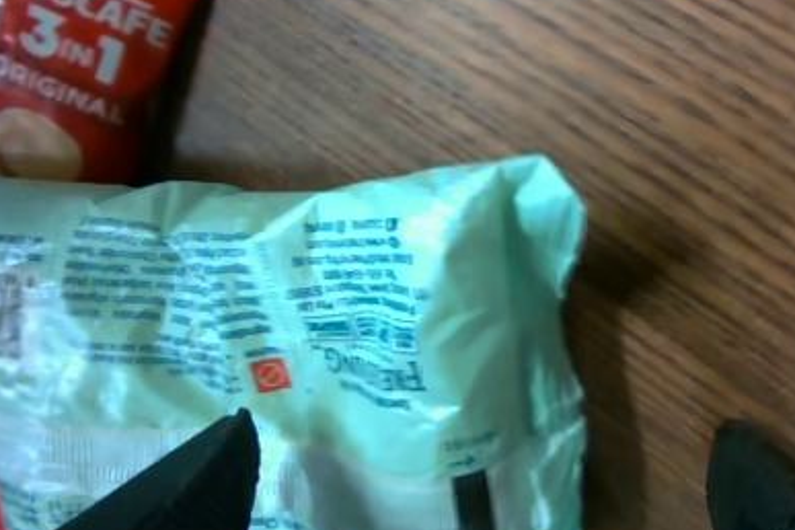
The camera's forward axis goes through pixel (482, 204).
Measured from the gripper fingertips, where does the package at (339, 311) sit? Use inches and the camera axes x right, y up, z forward, and give x, y, z.
Answer: [-0.7, 0.9, -0.5]
